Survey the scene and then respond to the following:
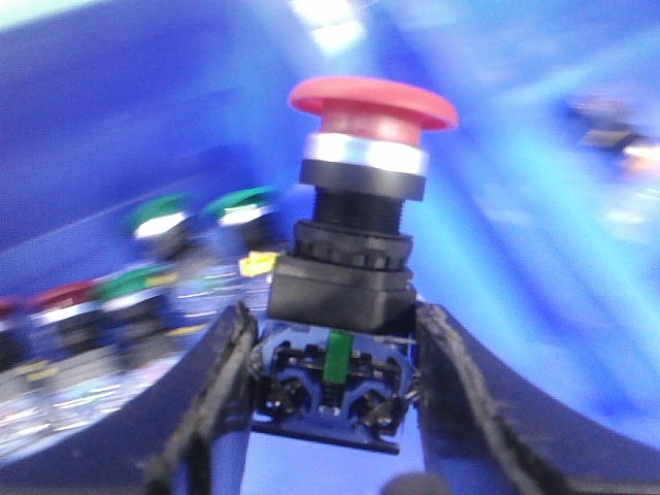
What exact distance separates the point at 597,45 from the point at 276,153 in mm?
344

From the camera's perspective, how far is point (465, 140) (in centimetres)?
21.5

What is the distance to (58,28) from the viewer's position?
7.87 inches

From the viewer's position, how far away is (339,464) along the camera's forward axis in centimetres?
29.2

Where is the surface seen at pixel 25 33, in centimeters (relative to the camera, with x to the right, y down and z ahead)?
(-11.7, -7.3, 19.4)

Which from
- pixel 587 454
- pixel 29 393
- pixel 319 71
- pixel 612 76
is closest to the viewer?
pixel 587 454

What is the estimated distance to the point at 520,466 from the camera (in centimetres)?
6.5

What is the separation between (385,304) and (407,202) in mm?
87

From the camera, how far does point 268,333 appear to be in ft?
0.36

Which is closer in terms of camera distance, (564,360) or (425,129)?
(425,129)

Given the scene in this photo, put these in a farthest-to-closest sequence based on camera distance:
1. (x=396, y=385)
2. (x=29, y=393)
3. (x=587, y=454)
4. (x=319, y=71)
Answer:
(x=29, y=393) > (x=319, y=71) > (x=396, y=385) > (x=587, y=454)

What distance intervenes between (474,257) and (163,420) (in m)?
0.19

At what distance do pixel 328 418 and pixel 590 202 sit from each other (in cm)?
34.4

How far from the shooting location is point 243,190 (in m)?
0.34

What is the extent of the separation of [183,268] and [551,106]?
1.043ft

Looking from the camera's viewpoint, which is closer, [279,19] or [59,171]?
[279,19]

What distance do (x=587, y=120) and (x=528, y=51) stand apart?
0.07 meters

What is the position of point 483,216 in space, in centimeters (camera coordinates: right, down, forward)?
(6.5, -0.4, 21.7)

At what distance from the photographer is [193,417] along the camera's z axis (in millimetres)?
73

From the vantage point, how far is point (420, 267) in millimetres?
182

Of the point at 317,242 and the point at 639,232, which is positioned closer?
the point at 317,242

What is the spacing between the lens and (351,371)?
0.11m

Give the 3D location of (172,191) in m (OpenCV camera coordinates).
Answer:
(-0.105, -0.022, 0.336)
